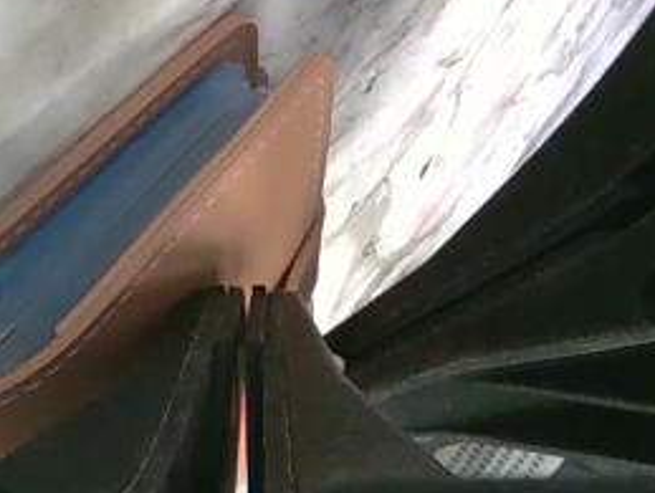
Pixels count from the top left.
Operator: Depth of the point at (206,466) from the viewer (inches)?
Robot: 4.1 in
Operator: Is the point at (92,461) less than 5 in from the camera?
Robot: Yes
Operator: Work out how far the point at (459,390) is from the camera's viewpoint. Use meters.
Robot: 0.176 m
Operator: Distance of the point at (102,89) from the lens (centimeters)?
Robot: 13.2 cm
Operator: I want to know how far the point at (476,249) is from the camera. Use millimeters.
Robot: 161 mm
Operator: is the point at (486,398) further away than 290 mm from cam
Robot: No
